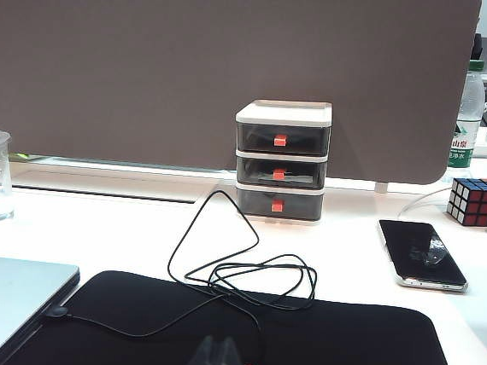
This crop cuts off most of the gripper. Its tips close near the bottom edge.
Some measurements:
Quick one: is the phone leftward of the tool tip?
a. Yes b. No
b.
